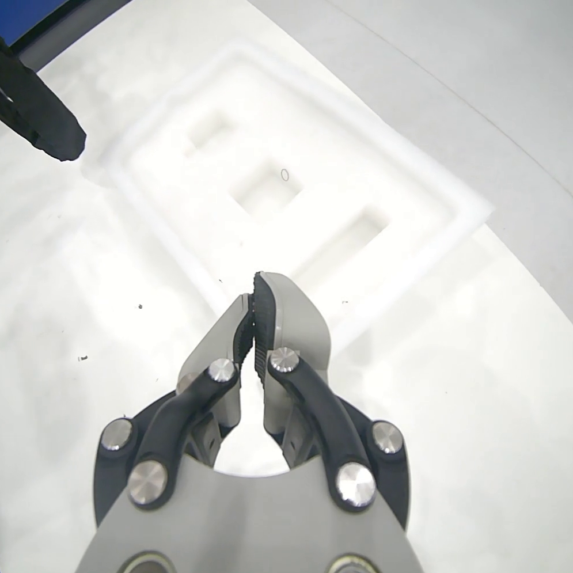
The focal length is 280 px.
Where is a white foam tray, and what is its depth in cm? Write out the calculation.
Position in the image: (253, 167)
Opposite edges: (190, 279), (372, 113)
Apparent size = √((372 − 190)² + (279 − 113)²) = 246 px
True size ≈ 21.0 cm
Depth = focal length × true size ÷ apparent size = 280 × 21.0 ÷ 246 = 23.9 cm
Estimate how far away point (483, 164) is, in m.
0.823
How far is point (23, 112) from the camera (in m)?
0.213
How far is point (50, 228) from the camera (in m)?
0.333
